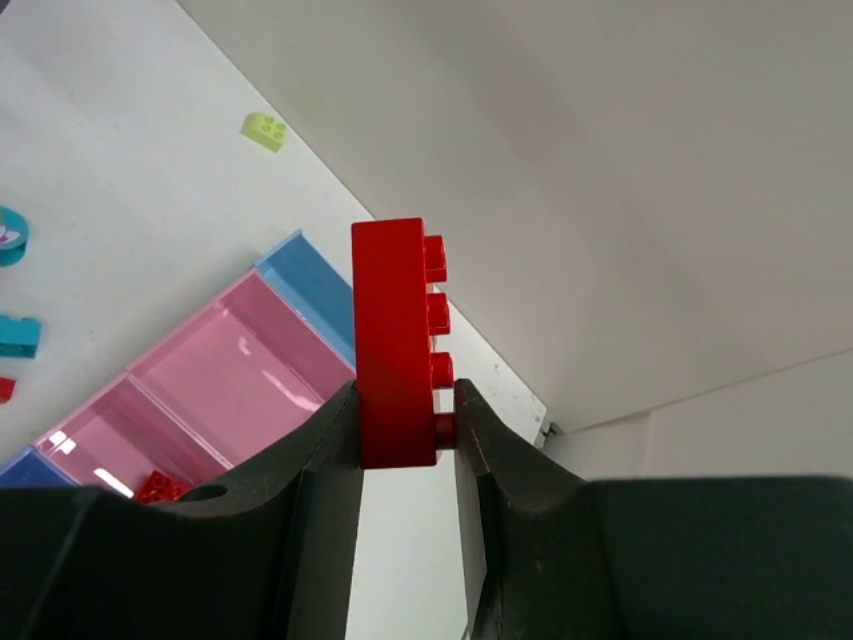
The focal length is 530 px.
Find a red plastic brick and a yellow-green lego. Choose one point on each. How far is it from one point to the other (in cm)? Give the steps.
Red plastic brick: pixel (397, 260), depth ≈ 13.5 cm
Yellow-green lego: pixel (261, 127), depth ≈ 64.3 cm
Offset across the image ≈ 29.9 cm
Depth offset = 64.3 - 13.5 = 50.8 cm
Distance = sqrt(offset across the image^2 + depth offset^2) = sqrt(29.9^2 + 50.8^2) = 58.9 cm
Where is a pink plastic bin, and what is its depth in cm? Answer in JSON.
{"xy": [244, 372], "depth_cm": 51.7}
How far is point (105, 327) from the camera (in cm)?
45.7
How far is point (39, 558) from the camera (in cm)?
3.1
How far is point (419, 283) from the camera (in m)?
0.134
